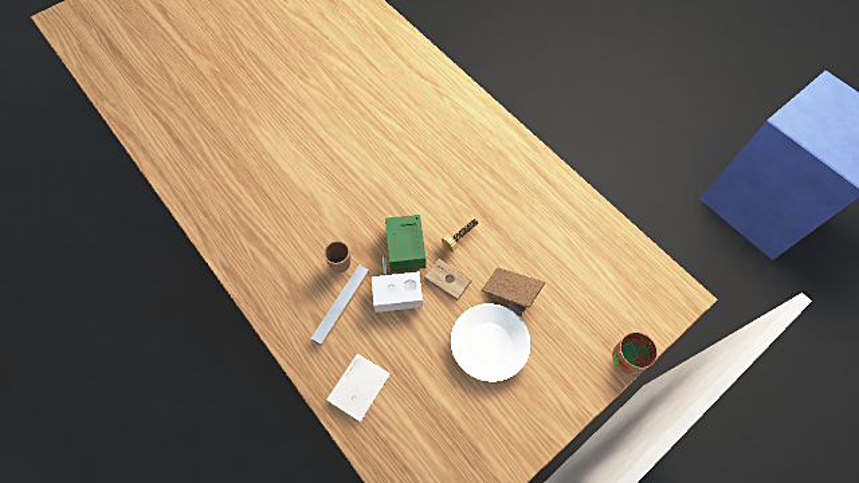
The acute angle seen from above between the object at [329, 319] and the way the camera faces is 29°.
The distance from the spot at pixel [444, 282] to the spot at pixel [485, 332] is 0.13m.
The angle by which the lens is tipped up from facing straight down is 26°.
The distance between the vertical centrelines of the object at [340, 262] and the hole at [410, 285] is 0.16m.
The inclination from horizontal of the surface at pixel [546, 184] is 0°.
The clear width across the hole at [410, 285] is 0.03m.
